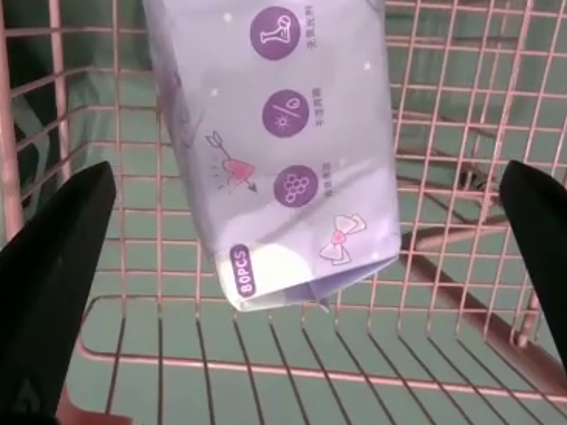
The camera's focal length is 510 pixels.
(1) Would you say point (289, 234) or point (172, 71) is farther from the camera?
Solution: point (289, 234)
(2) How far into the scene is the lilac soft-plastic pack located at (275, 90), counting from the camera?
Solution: 19.9 cm
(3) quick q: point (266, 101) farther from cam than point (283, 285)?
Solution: no
